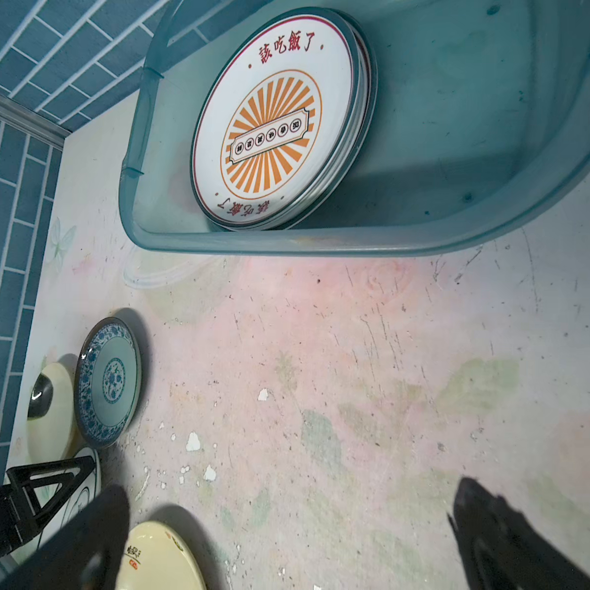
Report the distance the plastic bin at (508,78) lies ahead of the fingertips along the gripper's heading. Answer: 20.3 cm
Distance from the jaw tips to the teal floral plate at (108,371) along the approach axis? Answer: 28.9 cm
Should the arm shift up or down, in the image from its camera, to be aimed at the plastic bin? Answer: Up
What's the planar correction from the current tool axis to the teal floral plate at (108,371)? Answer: 22.9 cm to the left, 18.0 cm down
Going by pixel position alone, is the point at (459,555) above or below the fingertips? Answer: Below
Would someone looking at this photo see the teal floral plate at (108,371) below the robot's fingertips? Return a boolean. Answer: False
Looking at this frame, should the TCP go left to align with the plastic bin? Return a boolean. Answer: False
